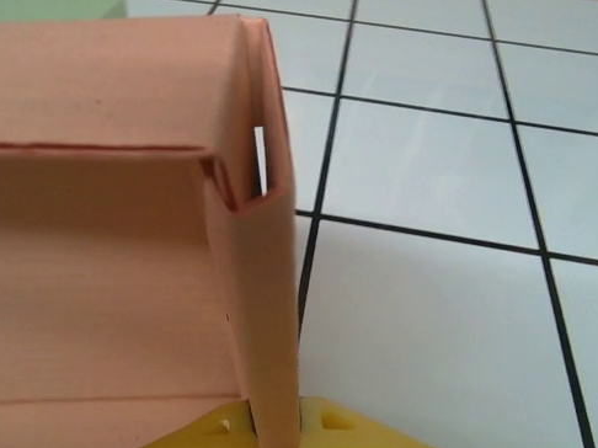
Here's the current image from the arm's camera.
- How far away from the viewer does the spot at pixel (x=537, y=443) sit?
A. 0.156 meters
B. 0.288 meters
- A. 0.156 meters
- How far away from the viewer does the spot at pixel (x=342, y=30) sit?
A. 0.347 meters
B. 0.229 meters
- A. 0.347 meters
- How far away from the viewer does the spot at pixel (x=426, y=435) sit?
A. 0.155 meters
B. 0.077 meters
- A. 0.155 meters
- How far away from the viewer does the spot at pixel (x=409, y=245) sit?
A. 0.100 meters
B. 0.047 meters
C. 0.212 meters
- C. 0.212 meters
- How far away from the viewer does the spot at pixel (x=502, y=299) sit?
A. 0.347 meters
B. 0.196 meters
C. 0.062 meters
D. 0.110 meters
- B. 0.196 meters
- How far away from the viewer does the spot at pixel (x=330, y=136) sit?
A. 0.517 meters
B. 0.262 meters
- B. 0.262 meters
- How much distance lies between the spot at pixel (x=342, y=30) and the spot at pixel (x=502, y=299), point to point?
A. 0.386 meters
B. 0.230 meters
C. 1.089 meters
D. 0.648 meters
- B. 0.230 meters
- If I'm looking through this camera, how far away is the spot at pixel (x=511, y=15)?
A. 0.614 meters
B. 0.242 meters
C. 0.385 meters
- C. 0.385 meters
